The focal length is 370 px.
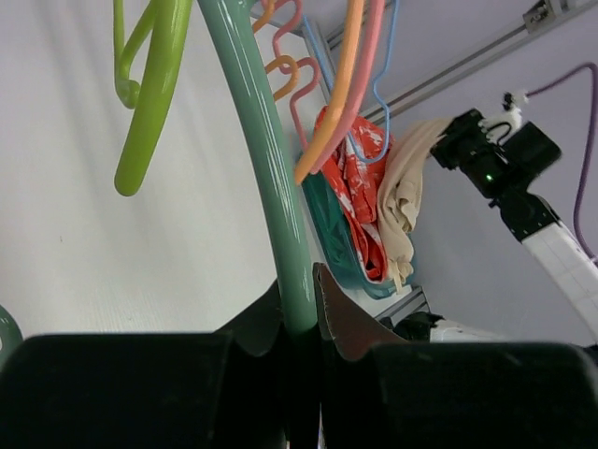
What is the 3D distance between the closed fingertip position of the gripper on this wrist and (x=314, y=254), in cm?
55.8

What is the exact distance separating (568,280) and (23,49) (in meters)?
0.768

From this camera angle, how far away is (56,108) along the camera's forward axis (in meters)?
0.439

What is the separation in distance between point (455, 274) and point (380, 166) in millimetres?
412

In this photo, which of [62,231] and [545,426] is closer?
[545,426]

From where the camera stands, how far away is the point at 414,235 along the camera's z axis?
989mm

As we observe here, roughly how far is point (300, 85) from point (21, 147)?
60.0cm

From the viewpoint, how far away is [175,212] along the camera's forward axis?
0.516 m

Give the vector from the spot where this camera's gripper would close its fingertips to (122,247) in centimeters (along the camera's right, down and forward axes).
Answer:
(-22.4, 0.8, 29.8)

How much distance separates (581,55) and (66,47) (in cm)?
88.7

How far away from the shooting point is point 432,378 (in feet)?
0.103

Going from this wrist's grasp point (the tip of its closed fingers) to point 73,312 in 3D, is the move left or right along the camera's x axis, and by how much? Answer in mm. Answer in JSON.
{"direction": "left", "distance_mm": 249}

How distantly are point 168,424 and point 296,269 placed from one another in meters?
0.052

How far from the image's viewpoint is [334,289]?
11.4 centimetres

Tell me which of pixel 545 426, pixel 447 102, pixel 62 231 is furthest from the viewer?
pixel 447 102

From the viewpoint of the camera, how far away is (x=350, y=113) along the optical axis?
0.245 m

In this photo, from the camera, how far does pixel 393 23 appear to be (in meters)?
0.904

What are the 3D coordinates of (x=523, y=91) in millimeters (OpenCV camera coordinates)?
(468, -285, 768)

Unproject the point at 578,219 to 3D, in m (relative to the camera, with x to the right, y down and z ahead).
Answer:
(0.563, -0.012, 0.738)

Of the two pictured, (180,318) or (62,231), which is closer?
(62,231)

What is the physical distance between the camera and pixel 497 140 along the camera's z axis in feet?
1.849

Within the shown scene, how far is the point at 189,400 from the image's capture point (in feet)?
0.110

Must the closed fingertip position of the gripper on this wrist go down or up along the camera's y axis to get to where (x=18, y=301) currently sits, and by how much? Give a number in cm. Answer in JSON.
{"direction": "down", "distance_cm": 5.7}

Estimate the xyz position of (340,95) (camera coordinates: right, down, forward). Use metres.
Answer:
(0.024, -0.084, 0.237)

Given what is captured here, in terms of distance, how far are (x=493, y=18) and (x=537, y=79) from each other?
0.565 ft

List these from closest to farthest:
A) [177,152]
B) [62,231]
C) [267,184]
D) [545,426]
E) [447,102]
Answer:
[545,426]
[267,184]
[62,231]
[177,152]
[447,102]
